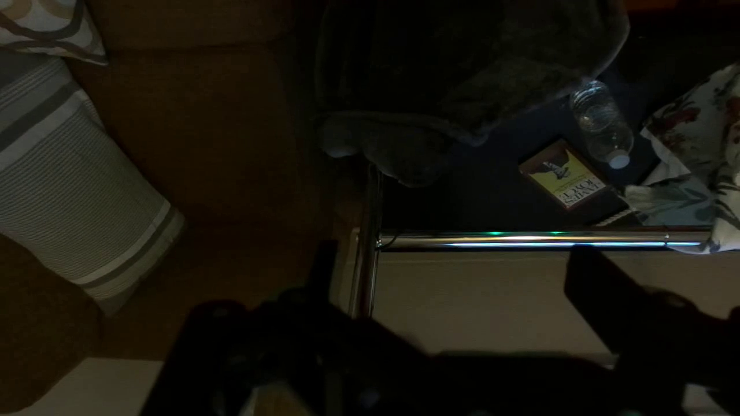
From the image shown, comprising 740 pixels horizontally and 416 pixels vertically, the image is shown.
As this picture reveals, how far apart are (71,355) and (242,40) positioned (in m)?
0.893

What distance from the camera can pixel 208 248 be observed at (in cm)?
106.9

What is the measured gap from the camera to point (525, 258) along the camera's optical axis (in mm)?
1534

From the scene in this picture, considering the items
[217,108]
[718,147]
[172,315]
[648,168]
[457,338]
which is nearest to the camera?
[718,147]

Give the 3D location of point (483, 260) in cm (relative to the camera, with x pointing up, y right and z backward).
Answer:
(-18.4, 40.1, -154.5)

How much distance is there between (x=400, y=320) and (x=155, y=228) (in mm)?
817

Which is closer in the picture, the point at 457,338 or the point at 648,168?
the point at 648,168

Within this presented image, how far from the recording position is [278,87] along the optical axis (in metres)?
0.727

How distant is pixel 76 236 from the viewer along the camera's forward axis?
0.851 metres

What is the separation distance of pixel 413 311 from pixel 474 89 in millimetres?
1122

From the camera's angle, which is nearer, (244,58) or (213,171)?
(244,58)

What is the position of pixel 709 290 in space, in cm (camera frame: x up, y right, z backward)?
(-25.4, 106.0, -134.0)

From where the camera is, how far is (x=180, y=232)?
105.5 cm

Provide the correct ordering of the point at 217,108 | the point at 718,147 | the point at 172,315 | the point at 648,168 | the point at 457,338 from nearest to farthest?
1. the point at 718,147
2. the point at 648,168
3. the point at 217,108
4. the point at 172,315
5. the point at 457,338

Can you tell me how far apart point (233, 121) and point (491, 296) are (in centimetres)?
104.7

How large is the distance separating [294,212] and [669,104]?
0.719m

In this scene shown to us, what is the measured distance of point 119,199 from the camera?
89.2 centimetres

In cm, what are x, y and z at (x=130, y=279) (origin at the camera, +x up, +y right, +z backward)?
(-16.3, -56.4, -98.8)

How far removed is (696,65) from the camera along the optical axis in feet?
1.695

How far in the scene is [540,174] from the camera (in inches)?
25.72

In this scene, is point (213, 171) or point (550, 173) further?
point (213, 171)

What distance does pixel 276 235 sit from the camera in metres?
1.045
